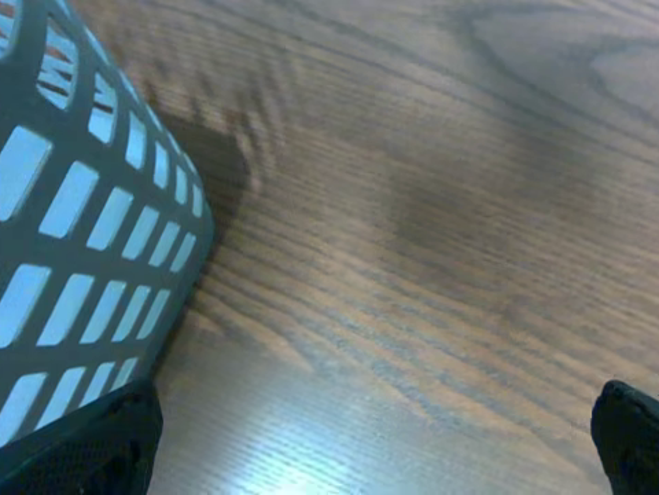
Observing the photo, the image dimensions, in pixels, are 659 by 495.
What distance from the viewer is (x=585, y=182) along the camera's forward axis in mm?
263

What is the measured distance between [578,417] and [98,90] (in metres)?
0.272

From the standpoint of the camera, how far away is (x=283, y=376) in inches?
10.52

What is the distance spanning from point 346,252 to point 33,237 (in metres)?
0.170

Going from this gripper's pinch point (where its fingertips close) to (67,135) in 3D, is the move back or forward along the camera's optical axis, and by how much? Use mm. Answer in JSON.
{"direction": "forward", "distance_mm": 42}

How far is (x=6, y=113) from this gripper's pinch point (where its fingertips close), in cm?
11.3

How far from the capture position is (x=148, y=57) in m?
0.331

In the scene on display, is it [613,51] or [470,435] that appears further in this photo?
[613,51]

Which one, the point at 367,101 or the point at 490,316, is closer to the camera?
the point at 490,316

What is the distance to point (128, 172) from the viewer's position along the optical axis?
0.558 feet

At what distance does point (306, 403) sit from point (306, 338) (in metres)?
0.037

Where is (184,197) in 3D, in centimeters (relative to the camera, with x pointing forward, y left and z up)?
(22.1, 6.8, 2.4)

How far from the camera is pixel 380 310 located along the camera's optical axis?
0.873 ft

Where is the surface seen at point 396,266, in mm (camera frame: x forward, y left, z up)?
(271, -41, -11)

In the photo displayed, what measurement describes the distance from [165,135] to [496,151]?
0.193 m

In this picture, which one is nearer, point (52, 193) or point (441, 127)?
point (52, 193)

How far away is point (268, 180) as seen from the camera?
296 millimetres

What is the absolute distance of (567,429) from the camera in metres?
0.235

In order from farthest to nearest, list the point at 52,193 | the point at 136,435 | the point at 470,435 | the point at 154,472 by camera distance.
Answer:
the point at 154,472 → the point at 470,435 → the point at 52,193 → the point at 136,435

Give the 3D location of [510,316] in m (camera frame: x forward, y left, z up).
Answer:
(0.253, -0.107, -0.041)

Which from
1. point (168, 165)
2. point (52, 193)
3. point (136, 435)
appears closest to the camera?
point (136, 435)

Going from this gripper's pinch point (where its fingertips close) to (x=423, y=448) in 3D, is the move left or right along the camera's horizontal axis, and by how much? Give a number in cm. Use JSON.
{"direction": "right", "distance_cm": 4.4}

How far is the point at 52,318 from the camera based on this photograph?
15.8cm

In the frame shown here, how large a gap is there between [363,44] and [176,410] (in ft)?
0.869

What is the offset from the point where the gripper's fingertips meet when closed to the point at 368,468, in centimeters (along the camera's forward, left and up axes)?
(15.3, -1.4, -9.0)

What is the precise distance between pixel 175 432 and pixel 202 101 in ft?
0.703

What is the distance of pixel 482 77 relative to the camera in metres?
0.289
